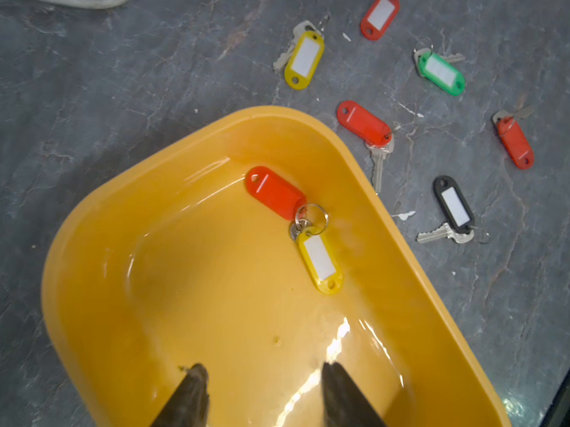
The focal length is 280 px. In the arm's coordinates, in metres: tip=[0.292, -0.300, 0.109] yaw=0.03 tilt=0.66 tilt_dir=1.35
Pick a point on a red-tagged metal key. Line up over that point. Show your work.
Red-tagged metal key: at (385, 8)
Spot straight below the gripper: (238, 321)
Gap right in the image ≈ 0.128 m
Gap up in the image ≈ 0.246 m
Image right, in the arm's axes = (cos(yaw), sin(yaw)) = (cos(0.03), sin(0.03)) = (1.000, 0.030)
Image up, in the arm's axes = (-sin(yaw), cos(yaw)) = (-0.030, 1.000)
Move = gap right · image right + gap up · image up = 0.128 · (1.000, 0.030) + 0.246 · (-0.030, 1.000) = (0.121, 0.250) m
Goal = tip + move = (0.292, -0.300) + (0.121, 0.250) = (0.413, -0.050) m
Distance to move = √(0.121² + 0.250²) = 0.278 m
Already lined up (within 0.02 m)? 0.278 ≥ 0.02, so no
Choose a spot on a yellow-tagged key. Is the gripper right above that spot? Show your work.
Yellow-tagged key: at (299, 71)
Spot straight below the gripper: (238, 321)
Gap right in the image ≈ 0.047 m
Gap up in the image ≈ 0.181 m
Image right, in the arm's axes = (cos(yaw), sin(yaw)) = (cos(0.03), sin(0.03)) = (1.000, 0.030)
Image up, in the arm's axes = (-sin(yaw), cos(yaw)) = (-0.030, 1.000)
Move = gap right · image right + gap up · image up = 0.047 · (1.000, 0.030) + 0.181 · (-0.030, 1.000) = (0.042, 0.182) m
Goal = tip + move = (0.292, -0.300) + (0.042, 0.182) = (0.334, -0.118) m
Distance to move = √(0.042² + 0.182²) = 0.187 m
Lined up (within 0.02 m)? 0.187 ≥ 0.02, so no
